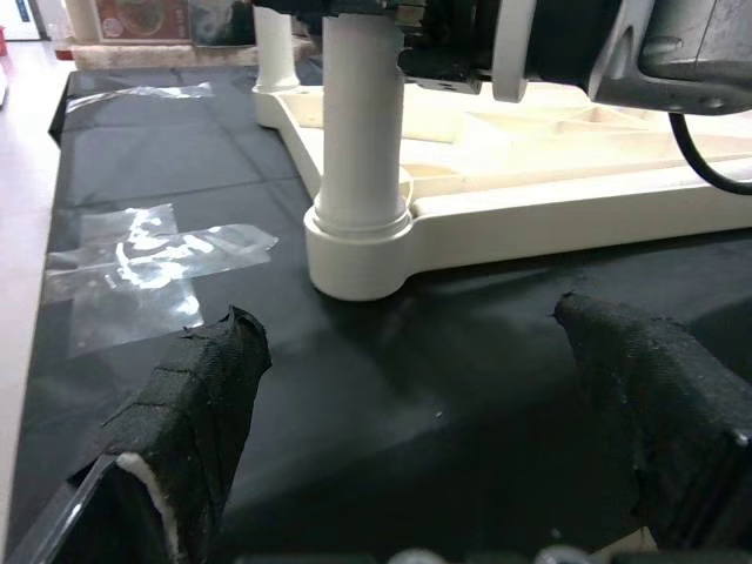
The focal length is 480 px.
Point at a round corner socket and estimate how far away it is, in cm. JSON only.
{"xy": [354, 269], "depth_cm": 23.4}
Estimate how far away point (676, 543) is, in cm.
6.8
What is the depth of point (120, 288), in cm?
25.0
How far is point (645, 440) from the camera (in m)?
0.074
